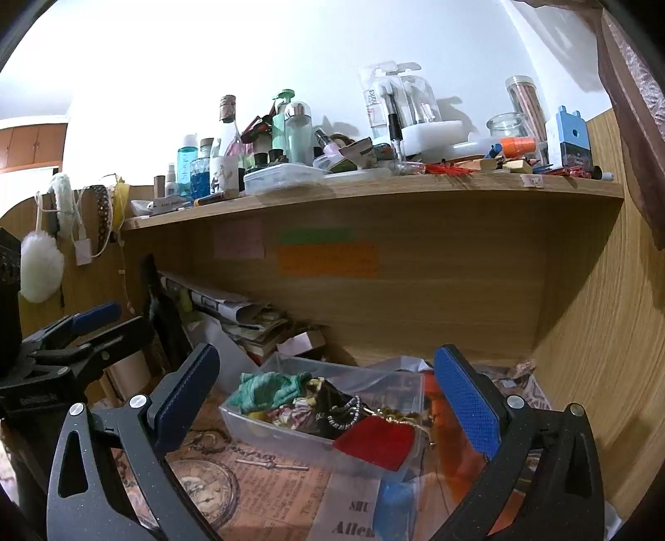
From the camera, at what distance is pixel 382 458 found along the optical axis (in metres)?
0.21

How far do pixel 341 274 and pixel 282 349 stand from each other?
0.593 ft

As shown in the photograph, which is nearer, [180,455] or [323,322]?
[180,455]

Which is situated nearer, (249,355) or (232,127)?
(232,127)

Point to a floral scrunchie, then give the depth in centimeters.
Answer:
(291,414), 29.0 centimeters

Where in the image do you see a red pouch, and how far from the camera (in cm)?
(376,441), 23.3 cm

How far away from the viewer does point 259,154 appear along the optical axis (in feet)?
1.15

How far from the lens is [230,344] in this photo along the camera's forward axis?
0.45 meters

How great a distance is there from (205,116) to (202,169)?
0.33m

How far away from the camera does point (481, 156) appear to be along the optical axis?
0.20m

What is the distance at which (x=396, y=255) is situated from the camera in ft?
1.42

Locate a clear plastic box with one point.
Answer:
[291, 439]

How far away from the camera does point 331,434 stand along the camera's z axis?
0.26 metres

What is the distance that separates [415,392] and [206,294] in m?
0.41

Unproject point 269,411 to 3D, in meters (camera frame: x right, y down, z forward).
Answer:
(-0.075, 0.176, 0.296)

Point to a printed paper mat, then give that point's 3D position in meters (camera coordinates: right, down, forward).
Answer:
(257, 491), at (-0.086, 0.269, 0.229)

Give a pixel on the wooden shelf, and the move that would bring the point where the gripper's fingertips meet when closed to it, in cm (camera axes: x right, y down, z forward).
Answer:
(374, 189), offset (4.0, -11.2, 8.4)

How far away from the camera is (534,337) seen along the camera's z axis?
0.36 m

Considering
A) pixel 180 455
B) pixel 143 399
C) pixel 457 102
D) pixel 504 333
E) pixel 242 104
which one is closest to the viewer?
pixel 143 399

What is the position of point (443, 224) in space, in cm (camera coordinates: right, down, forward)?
(19.3, -8.5, 39.0)

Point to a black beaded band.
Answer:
(343, 414)

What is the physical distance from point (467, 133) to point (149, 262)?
1.966 ft

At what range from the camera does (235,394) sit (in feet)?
1.05
